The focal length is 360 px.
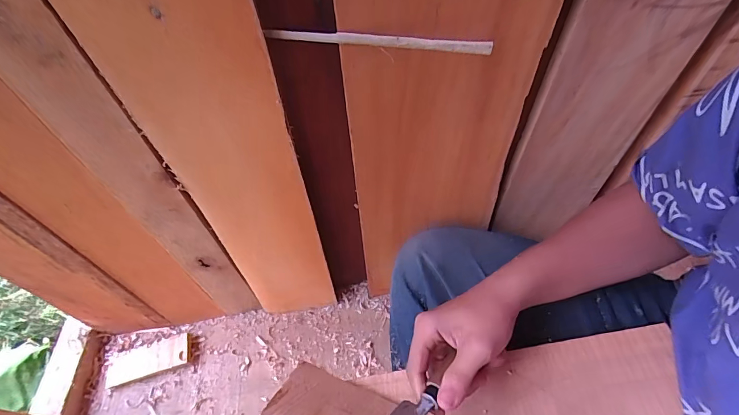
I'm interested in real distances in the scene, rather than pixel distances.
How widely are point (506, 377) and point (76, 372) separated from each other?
1.906 feet

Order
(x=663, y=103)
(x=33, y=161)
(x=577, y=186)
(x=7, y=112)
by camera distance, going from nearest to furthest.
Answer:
(x=7, y=112) < (x=33, y=161) < (x=663, y=103) < (x=577, y=186)

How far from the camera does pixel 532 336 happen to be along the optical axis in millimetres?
391

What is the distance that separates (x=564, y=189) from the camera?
1.499 feet

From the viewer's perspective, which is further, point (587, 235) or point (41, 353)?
point (41, 353)

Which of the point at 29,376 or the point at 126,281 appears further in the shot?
the point at 29,376

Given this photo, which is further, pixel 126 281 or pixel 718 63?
pixel 126 281

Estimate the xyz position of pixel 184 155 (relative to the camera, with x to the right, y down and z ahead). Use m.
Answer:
(-0.166, -0.047, 0.327)

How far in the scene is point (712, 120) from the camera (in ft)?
0.88

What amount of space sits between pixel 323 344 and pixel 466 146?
0.37m

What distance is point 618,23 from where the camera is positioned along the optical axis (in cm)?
29.5

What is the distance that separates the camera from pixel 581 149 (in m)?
0.41

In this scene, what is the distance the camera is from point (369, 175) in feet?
1.30

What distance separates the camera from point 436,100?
33.4 cm

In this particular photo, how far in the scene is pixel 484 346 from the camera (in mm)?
295

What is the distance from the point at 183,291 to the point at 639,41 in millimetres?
594

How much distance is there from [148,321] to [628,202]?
653mm

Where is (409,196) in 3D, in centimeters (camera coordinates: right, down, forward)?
(4.8, -1.3, 43.7)

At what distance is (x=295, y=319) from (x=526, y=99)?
1.512 ft

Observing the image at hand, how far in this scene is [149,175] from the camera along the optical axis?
1.120 feet

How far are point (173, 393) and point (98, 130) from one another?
16.25 inches

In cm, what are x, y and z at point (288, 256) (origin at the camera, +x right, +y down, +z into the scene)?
(-10.7, 6.5, 47.8)

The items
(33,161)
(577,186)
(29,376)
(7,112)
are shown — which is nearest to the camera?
(7,112)
